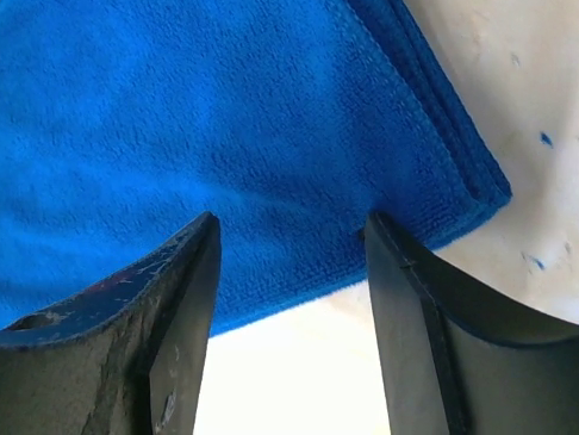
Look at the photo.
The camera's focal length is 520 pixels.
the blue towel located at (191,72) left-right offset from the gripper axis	Left 4 centimetres.
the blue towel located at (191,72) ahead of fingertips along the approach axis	5 centimetres.
